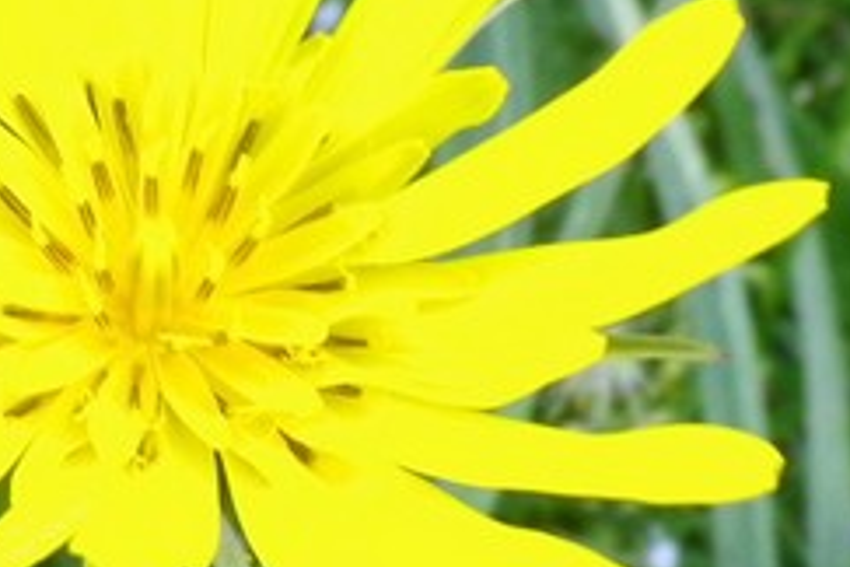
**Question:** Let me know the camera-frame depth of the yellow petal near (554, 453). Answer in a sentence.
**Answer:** The yellow petal near (554, 453) sits 0.158 metres from the camera.

